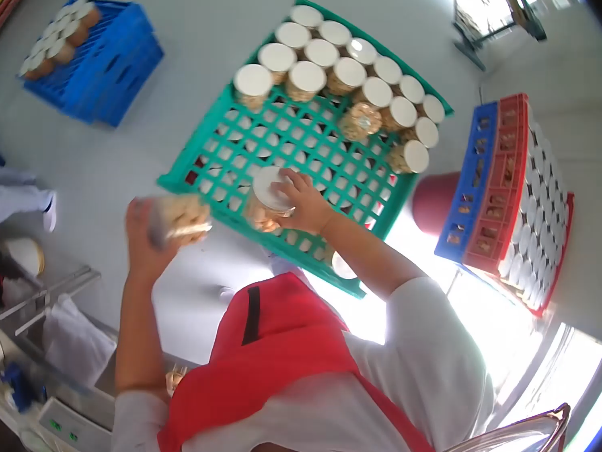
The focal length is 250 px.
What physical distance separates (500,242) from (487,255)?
5.4cm

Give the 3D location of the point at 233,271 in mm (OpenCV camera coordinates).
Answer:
(-308, 213, 1096)

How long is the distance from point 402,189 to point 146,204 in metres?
0.736

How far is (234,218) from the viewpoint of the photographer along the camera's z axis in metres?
0.696

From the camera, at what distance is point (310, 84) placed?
0.604 m

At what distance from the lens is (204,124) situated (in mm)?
615

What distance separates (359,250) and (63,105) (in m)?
1.107

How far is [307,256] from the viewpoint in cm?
76.1

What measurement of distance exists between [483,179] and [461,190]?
0.101m

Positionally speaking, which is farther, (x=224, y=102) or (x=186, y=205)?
(x=224, y=102)

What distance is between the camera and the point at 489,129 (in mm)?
674

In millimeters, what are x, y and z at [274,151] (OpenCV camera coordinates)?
(-78, -226, 719)

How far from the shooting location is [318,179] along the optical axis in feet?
2.506

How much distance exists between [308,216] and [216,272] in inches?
32.02

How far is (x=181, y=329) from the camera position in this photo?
1194 mm

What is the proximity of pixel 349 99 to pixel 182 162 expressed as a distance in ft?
1.825

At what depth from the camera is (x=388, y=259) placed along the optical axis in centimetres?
40.4

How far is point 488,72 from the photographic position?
1430mm

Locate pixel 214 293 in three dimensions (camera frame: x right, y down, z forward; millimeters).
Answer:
(-424, 337, 1139)
